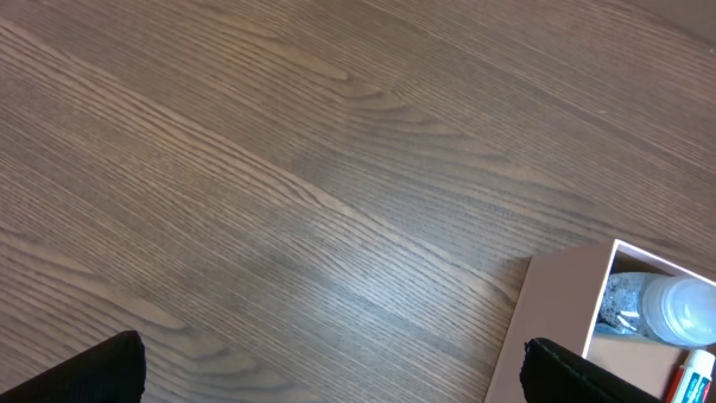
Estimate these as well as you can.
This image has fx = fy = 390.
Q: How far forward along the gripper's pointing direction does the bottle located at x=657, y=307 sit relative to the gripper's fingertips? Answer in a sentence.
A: To be level with the bottle located at x=657, y=307, the gripper must still advance 12.1 cm.
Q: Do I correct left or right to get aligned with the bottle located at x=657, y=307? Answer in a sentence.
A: To bring the tool in line with the bottle located at x=657, y=307, nudge it right.
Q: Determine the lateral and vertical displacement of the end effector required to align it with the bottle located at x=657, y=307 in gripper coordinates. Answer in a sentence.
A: It's 20.2 cm to the right and 8.6 cm down in the gripper's frame.
